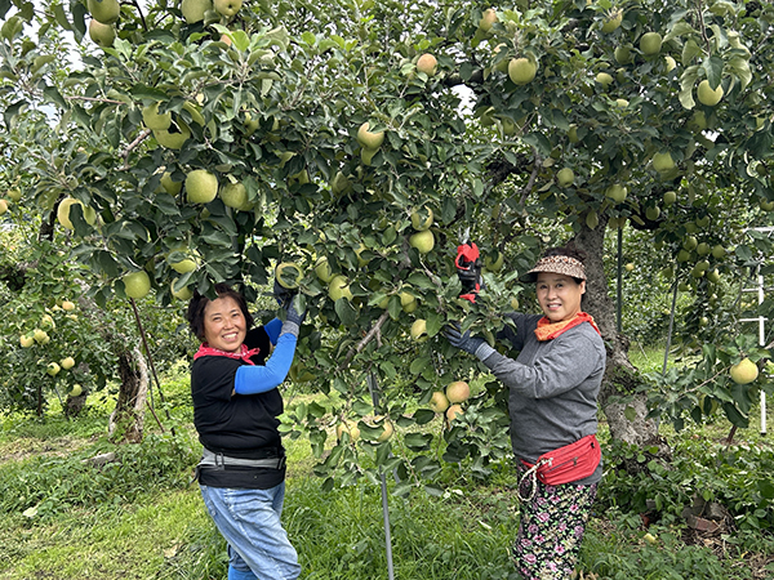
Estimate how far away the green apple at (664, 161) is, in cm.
210.2
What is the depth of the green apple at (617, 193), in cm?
245.7
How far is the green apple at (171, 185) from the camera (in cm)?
160.4
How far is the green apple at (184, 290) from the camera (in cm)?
175.4
